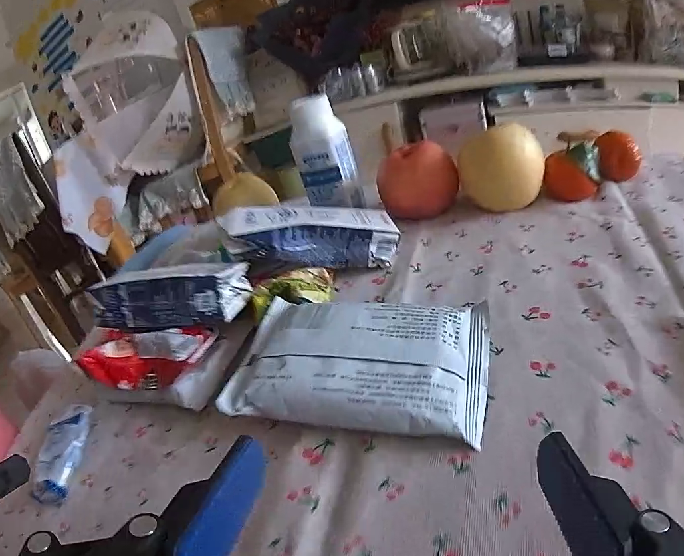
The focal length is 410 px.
Give the depth of the spot at pixel (215, 209) relative to the camera. (in cm) Tell me briefly.
46.5 centimeters.

The spot at pixel (525, 268) further away than the spot at pixel (425, 57)?
no

Depth-wise, how much farther is the spot at pixel (294, 189) than the spot at pixel (250, 341) (cm)? Tell me briefly.
Depth difference is 133.1 centimeters.

